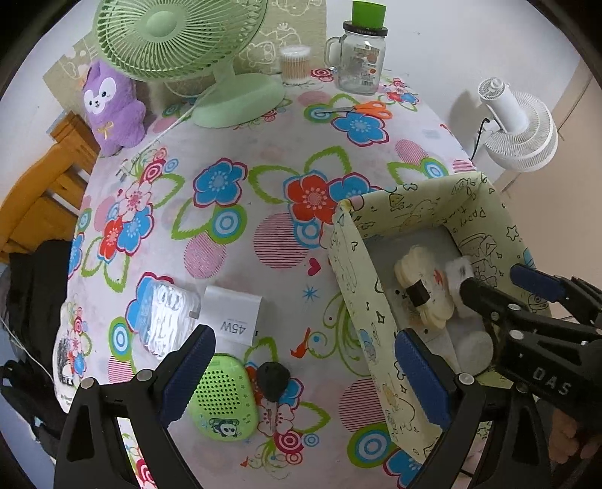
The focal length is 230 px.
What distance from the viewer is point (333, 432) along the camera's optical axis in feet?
0.590

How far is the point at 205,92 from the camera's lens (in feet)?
1.051

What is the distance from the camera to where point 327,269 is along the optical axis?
0.232m

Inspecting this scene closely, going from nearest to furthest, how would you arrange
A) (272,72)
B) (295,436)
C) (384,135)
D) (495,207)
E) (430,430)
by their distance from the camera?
(430,430), (495,207), (295,436), (384,135), (272,72)

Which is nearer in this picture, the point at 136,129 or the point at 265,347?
the point at 265,347

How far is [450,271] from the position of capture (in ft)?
0.598

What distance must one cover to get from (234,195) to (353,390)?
25.4cm

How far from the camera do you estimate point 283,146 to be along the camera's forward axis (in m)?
0.288

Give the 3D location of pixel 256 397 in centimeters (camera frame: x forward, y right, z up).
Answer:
(19.4, -4.6, -13.1)

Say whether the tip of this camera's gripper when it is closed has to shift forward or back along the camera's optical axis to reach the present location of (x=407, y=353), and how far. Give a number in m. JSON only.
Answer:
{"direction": "back", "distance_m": 0.035}

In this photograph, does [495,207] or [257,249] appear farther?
[257,249]

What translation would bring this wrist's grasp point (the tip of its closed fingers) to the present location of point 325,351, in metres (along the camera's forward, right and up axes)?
(0.076, 0.021, -0.050)

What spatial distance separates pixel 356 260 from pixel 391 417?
0.128 meters

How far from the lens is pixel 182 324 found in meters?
0.197

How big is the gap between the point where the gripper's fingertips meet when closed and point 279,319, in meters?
0.093

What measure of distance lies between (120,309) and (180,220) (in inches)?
5.61

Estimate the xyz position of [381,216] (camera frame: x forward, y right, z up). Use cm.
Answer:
(16.2, 5.8, 3.4)

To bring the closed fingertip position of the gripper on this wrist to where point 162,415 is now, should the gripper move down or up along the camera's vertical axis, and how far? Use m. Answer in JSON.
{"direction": "down", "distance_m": 0.016}

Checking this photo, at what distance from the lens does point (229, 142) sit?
0.974ft

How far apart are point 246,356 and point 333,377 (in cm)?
8.7

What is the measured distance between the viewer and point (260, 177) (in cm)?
27.2

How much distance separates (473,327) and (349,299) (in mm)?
152

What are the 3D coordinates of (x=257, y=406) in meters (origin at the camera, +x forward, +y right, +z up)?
(0.191, -0.044, -0.140)

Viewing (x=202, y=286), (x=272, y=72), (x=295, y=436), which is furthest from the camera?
(x=272, y=72)

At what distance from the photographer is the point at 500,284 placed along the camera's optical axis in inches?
6.36

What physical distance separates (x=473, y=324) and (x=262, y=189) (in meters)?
0.289
